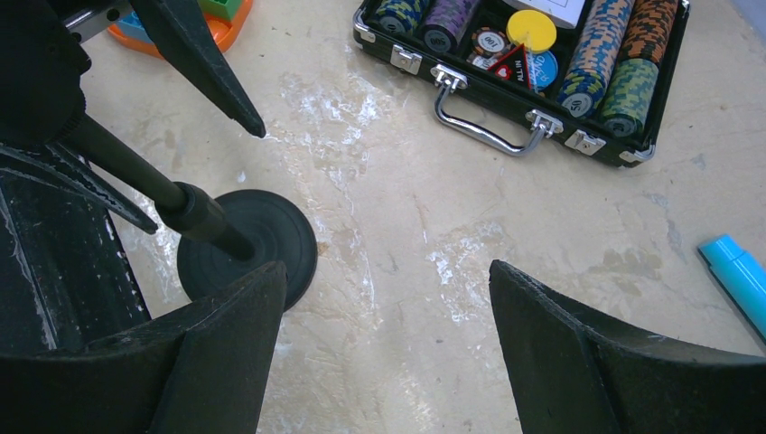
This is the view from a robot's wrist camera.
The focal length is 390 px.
Along the tool axis, the orange toy near 224,31 sits beyond the tool tip by 29.6 centimeters.
The sideways correction needed to align the end effector with the orange toy near 224,31 is 15.2 centimeters to the left.
The estimated depth of the poker chip case near 530,108 from the camera is 35.0 centimeters.
The side-to-side move that centers the gripper on the poker chip case near 530,108 is 12.8 centimeters to the right.
